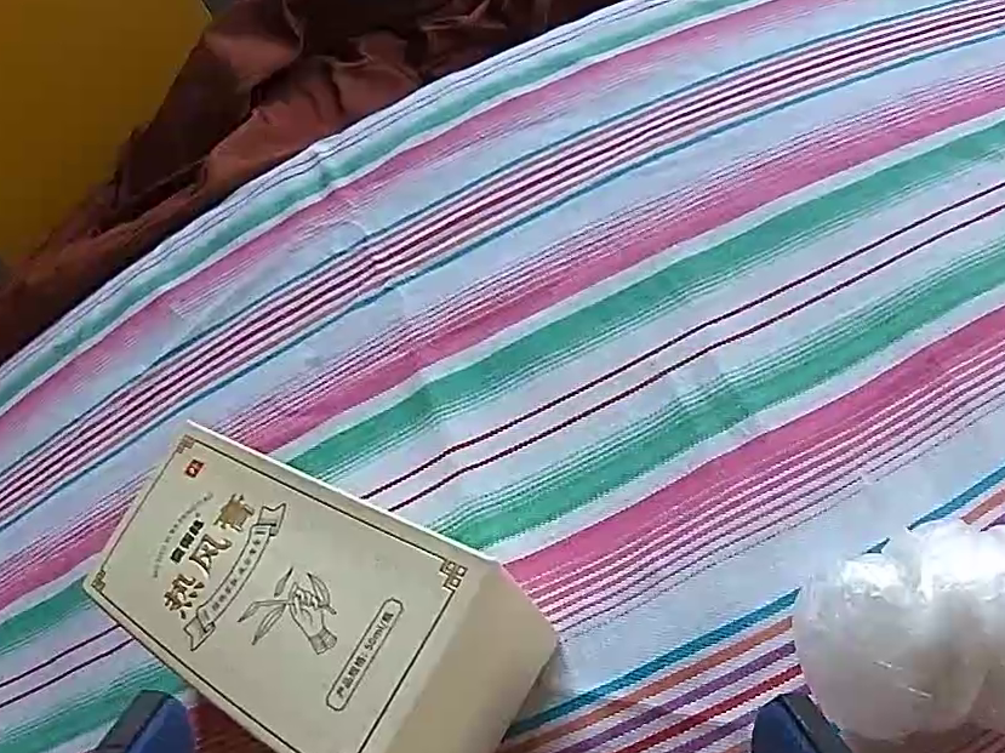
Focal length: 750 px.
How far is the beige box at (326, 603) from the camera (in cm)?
14.4
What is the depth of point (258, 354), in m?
0.25
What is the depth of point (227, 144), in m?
0.35
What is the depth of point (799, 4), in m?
0.25
